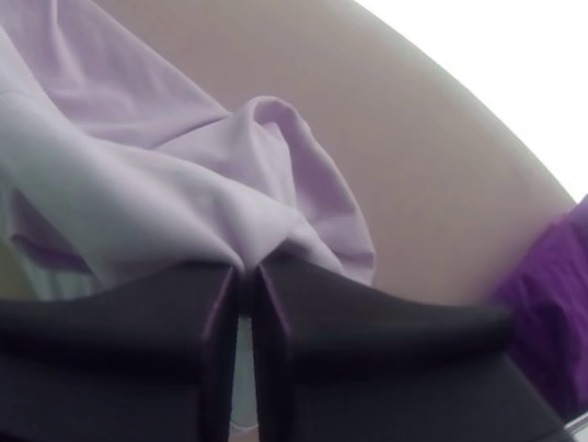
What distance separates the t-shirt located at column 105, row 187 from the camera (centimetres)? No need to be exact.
~10cm.

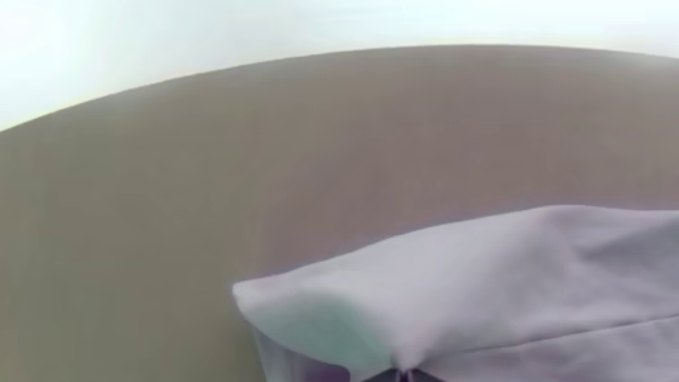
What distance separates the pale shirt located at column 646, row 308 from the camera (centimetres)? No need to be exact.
~16cm.

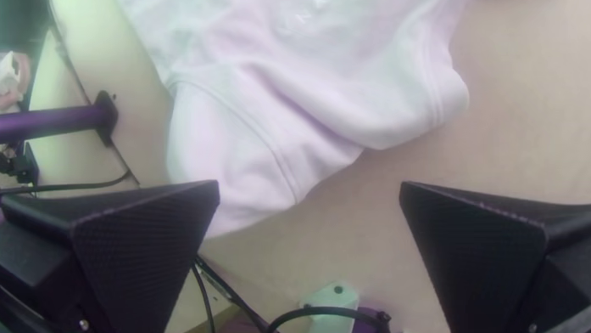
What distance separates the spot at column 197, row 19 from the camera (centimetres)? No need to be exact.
~22cm.

